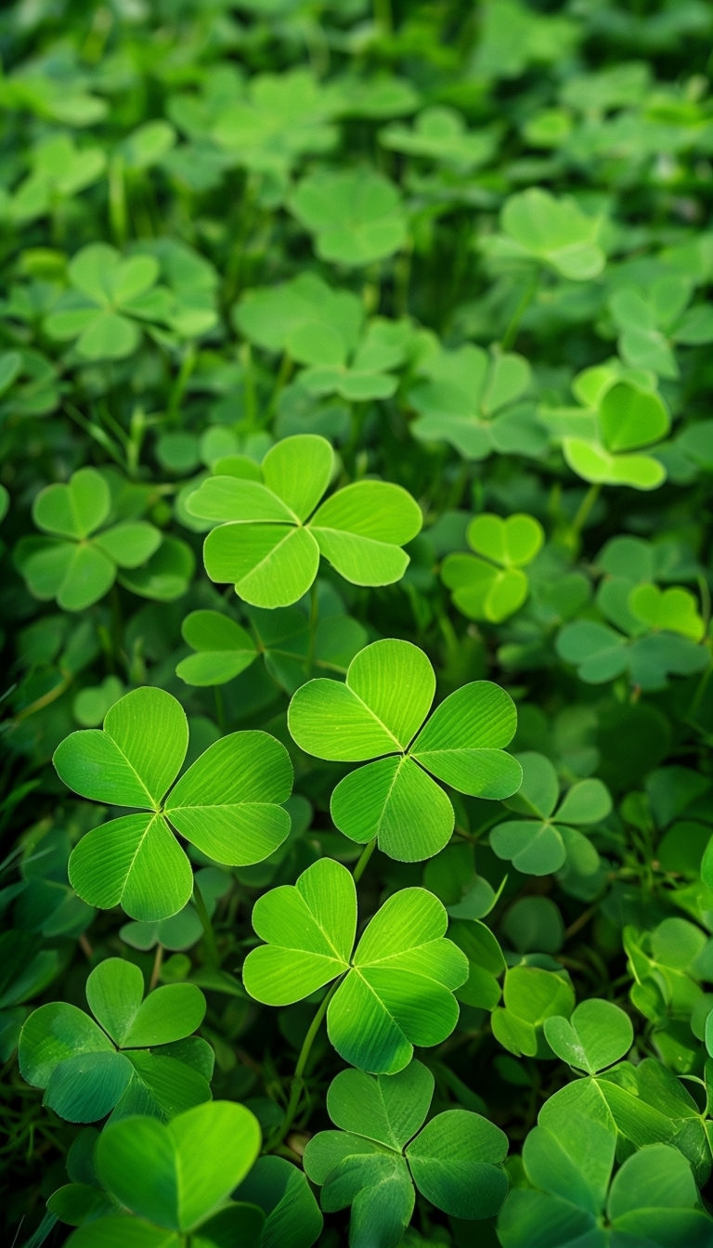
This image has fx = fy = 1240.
farther target (the spot at column 710, row 360, the thin green stem located at column 301, row 1072) ... The spot at column 710, row 360
the green leaf located at column 379, row 964 depth ... 6 in
viewer distance to the green plant stalk located at column 206, row 926 ... 6 in
